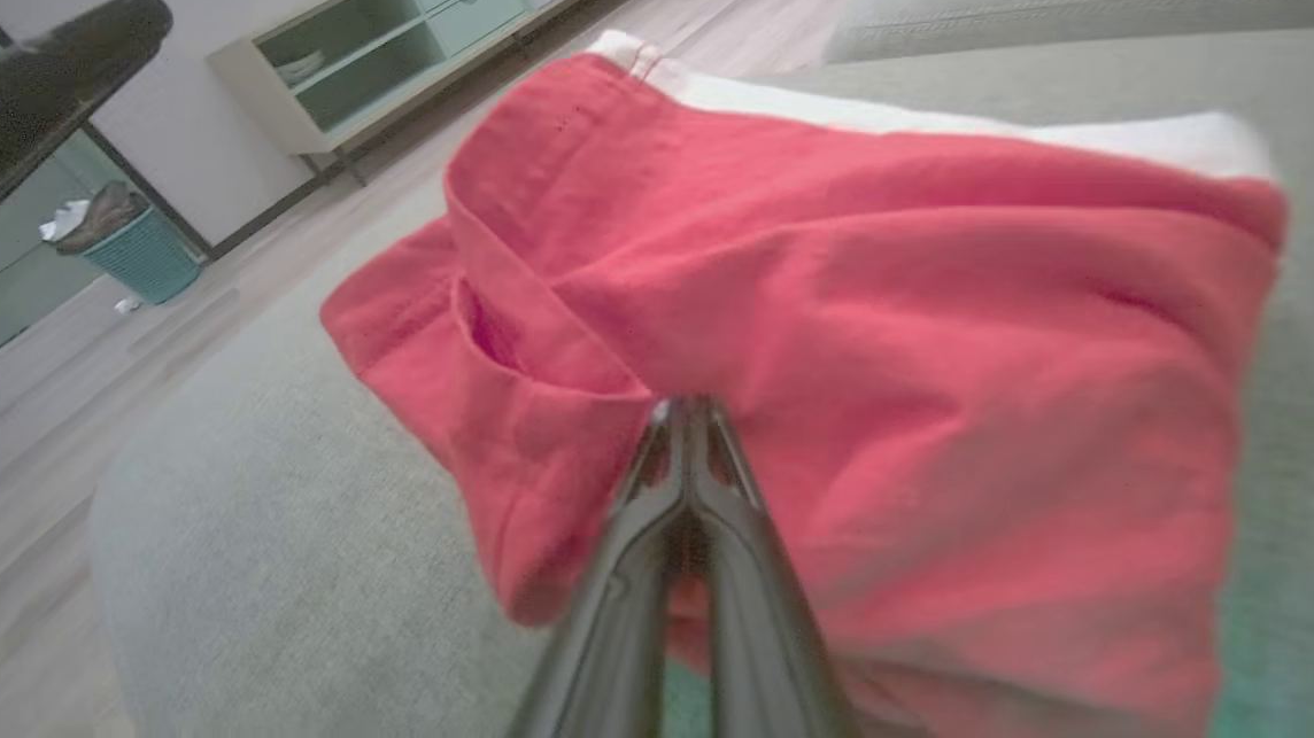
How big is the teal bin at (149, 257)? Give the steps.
Actual span ≈ 21.0 cm
Edge pixels: (119, 280), (178, 238)
Span in pixels = √((178 - 119)² + (280 - 238)²) = 72 px
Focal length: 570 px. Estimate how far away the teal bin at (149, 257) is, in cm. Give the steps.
Distance from the camera = focal length · actual span / span in pixels = 570 · 21.0 / 72 = 166.2 cm
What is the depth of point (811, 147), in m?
0.123
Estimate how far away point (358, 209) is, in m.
1.736
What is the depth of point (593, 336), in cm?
10.8
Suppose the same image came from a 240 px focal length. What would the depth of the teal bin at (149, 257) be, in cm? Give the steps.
Distance from the camera = focal length · actual span / span in pixels = 240 · 21.0 / 72 = 70.0 cm
